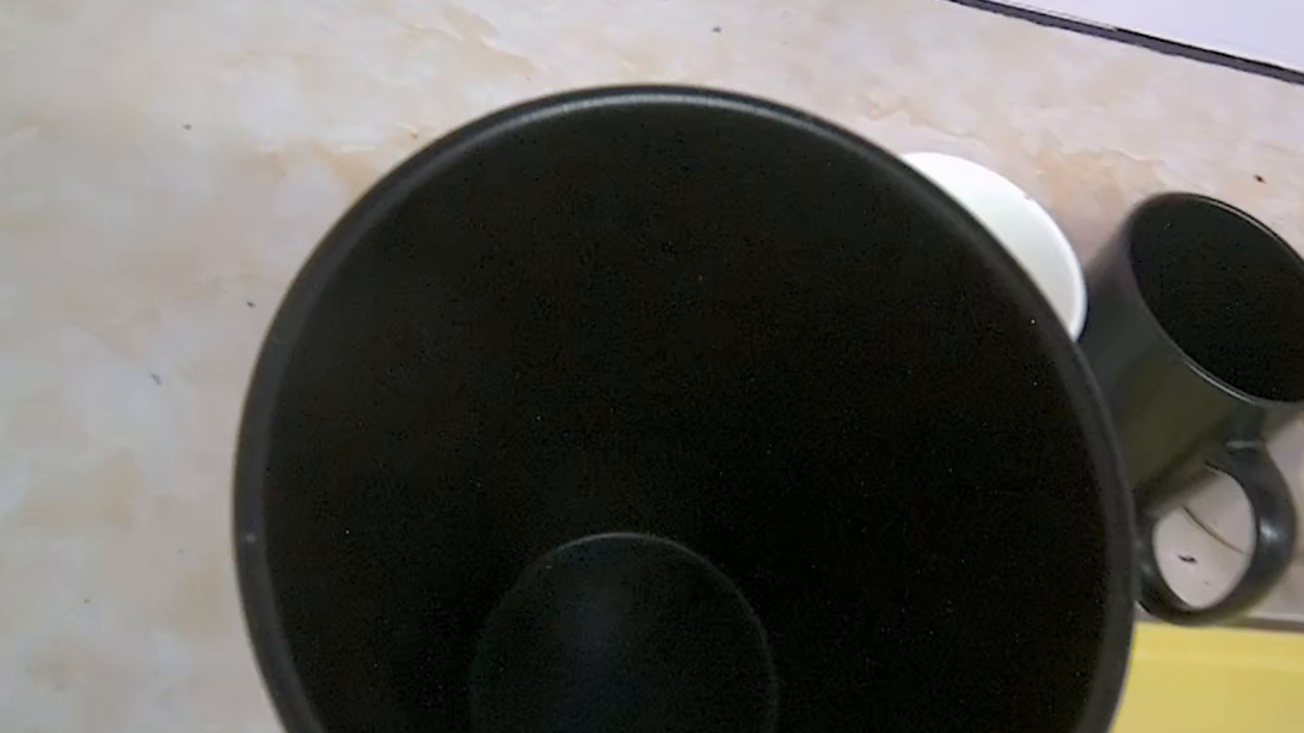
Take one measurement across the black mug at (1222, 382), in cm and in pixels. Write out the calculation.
Actual span ≈ 12.5 cm
Endpoints: (1178, 193), (1270, 587)
Span in pixels = √((1270 - 1178)² + (587 - 193)²) = 405 px
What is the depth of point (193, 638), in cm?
26.9
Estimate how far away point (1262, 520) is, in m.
0.286
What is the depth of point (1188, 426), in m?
0.292
